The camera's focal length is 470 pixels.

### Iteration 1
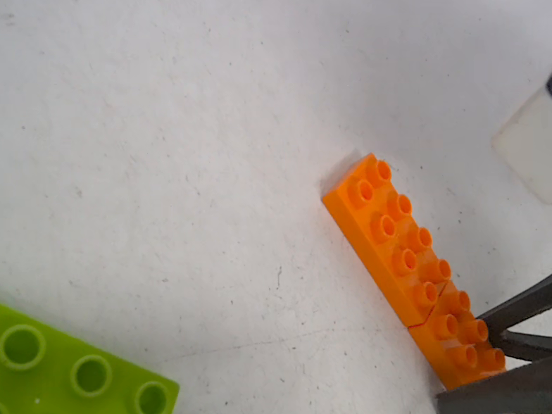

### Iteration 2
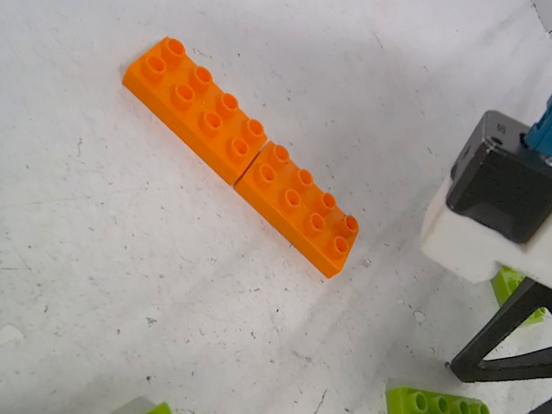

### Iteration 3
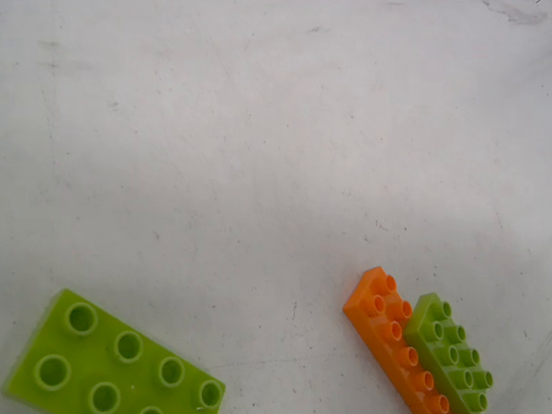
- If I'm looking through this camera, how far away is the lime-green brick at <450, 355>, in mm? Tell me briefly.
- I'd say 241 mm.
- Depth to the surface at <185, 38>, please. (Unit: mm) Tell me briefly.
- 220 mm from the camera.
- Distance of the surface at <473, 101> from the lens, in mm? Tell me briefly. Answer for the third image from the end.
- Depth: 305 mm.
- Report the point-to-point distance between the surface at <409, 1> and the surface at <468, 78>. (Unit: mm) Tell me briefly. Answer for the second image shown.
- Approximately 80 mm.
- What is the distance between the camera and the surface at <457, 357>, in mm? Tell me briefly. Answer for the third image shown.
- Roughly 246 mm.
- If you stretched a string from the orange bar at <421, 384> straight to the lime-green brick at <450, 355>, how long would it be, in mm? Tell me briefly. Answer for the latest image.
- About 21 mm, straight-line.
